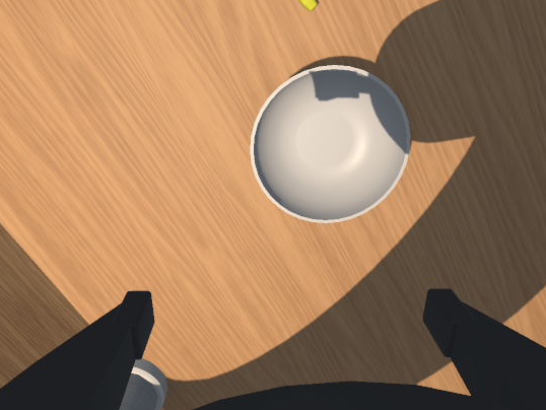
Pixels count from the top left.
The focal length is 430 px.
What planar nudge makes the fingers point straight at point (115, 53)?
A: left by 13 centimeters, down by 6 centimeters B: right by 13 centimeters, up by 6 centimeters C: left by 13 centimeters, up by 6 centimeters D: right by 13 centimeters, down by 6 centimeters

C: left by 13 centimeters, up by 6 centimeters

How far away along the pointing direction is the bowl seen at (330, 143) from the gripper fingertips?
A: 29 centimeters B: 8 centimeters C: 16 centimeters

A: 29 centimeters

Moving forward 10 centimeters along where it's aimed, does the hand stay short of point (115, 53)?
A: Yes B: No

A: Yes

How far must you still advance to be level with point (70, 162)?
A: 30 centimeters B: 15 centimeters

A: 30 centimeters

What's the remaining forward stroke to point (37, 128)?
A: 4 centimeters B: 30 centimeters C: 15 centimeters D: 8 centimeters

B: 30 centimeters

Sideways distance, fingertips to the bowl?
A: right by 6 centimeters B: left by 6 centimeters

A: right by 6 centimeters

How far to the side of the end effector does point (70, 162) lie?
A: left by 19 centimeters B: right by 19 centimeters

A: left by 19 centimeters

